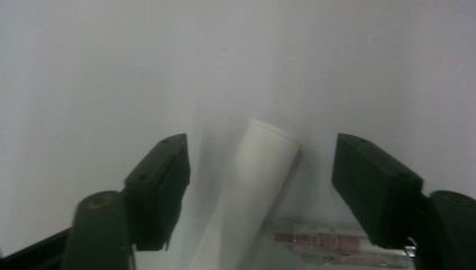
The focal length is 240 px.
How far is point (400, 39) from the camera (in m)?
0.120
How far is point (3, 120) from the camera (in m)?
0.136
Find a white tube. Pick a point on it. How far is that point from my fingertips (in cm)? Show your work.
Where the fingertips would meet: at (259, 151), depth: about 11.4 cm
White tube: at (266, 152), depth: about 12.1 cm
Forward = object depth - fingertip depth = 12.1 - 11.4 = 0.7 cm
Right of the fingertips: about 0.4 cm
Down from the fingertips: about 0.1 cm
Distance = sqrt(forward^2 + right^2 + down^2) = sqrt(0.7^2 + 0.4^2 + 0.1^2) = 0.8 cm
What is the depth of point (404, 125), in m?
0.117
